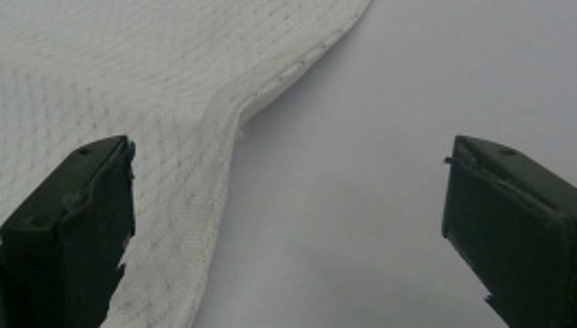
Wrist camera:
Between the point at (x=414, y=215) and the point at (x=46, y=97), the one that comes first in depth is the point at (x=414, y=215).
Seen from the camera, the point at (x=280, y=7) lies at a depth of 20.2 centimeters.
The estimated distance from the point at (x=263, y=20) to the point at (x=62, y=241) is 15.5 centimeters.
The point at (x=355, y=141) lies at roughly 16.8 centimeters from the camera.
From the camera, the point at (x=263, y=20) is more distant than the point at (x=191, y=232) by 4.7 centimeters.
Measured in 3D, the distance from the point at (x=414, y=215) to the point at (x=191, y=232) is 7.1 centimeters.
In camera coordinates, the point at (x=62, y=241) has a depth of 6.4 centimeters.
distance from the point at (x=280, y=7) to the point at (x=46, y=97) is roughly 10.4 centimeters
